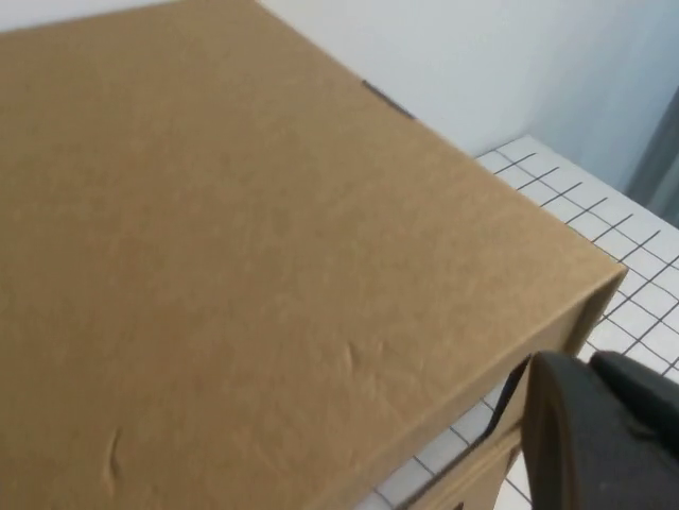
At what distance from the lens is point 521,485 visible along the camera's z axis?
0.547 metres

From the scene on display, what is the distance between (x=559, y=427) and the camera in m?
0.092

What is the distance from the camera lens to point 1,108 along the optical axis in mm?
312

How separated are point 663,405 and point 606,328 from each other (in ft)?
2.125

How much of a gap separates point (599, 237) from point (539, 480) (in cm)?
75.8

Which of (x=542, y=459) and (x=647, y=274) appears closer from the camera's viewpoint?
(x=542, y=459)

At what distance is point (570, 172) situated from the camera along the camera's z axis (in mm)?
898

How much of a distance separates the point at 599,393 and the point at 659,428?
10 mm

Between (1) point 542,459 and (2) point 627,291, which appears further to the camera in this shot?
(2) point 627,291

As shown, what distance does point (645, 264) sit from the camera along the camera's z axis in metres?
0.778

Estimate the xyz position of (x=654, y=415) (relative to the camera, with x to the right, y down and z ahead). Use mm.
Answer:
(43, 22, 91)

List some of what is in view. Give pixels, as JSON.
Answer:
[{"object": "top box", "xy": [266, 267]}]

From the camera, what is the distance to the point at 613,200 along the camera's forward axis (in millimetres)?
862

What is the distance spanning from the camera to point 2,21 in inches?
14.20

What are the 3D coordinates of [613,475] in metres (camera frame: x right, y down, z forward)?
(0.032, 0.025, 0.076)

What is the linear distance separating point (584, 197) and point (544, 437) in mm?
818

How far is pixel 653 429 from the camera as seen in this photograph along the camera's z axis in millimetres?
88
